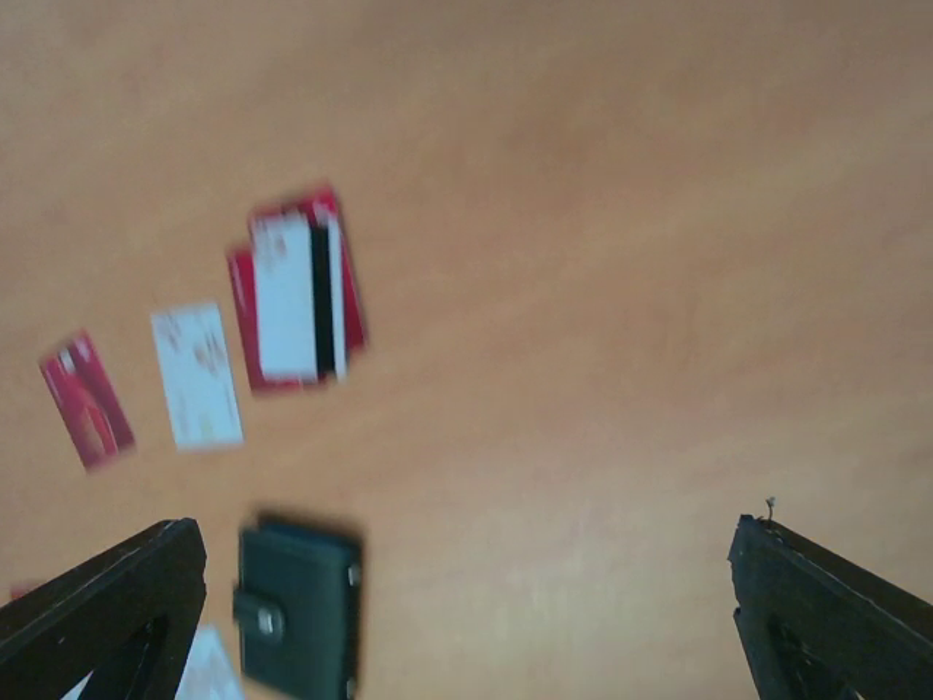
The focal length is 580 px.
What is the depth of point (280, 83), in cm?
31.6
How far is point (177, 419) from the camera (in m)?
0.365
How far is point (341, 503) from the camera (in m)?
0.334
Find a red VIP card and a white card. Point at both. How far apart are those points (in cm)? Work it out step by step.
Red VIP card: at (76, 378), depth ≈ 38.9 cm
White card: at (190, 331), depth ≈ 35.4 cm
Difference across the image ≈ 10.1 cm
Depth difference = 38.9 - 35.4 = 3.5 cm
Straight-line distance = √(difference across the image² + depth difference²) = √(10.1² + 3.5²) = 10.7 cm
